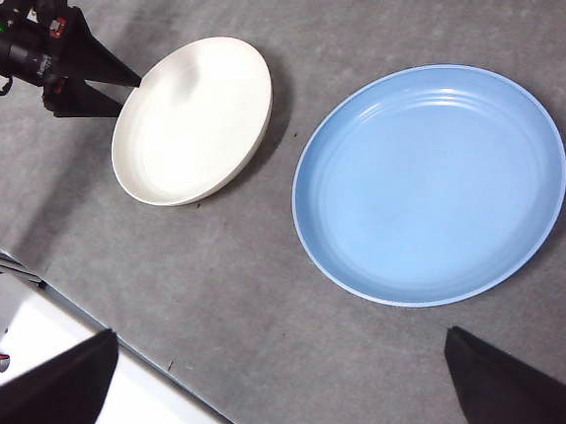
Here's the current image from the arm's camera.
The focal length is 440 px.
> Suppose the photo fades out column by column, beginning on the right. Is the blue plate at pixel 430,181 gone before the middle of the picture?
Yes
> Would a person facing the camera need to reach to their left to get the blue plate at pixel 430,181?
Yes
